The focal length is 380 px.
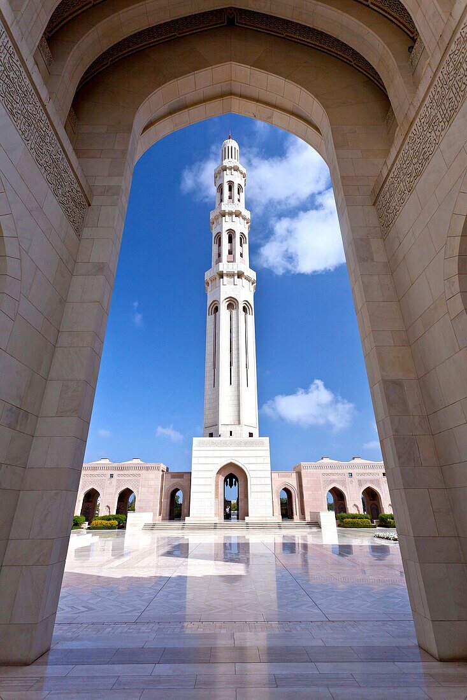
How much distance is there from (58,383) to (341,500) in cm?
2665

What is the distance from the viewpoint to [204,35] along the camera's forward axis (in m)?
6.36

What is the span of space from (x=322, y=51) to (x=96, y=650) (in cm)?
846

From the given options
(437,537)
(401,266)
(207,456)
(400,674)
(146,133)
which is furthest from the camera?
(207,456)

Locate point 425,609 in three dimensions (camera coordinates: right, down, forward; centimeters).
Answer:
(164, 221, 321)

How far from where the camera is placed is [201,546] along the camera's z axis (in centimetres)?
1167

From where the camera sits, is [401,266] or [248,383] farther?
[248,383]

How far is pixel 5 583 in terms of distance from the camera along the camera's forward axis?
320 cm

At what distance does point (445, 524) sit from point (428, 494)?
0.27 meters

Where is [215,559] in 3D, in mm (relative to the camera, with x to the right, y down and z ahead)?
(-440, 4982, 8977)

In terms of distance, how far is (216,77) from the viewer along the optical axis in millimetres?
6352

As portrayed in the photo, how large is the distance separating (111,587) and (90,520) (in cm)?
2093

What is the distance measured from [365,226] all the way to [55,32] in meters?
4.90

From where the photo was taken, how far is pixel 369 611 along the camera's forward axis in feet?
14.6

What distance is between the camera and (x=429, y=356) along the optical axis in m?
3.74

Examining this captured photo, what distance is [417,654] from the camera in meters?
3.16

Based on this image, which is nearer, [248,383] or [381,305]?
[381,305]

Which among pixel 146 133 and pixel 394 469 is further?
pixel 146 133

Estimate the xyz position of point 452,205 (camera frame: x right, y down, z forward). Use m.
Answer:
(1.93, -1.28, 3.33)

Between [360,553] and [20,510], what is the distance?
9203 mm

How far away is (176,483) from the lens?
2494 cm

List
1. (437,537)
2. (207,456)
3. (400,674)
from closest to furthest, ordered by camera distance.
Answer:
(400,674) < (437,537) < (207,456)

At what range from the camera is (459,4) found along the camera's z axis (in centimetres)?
314
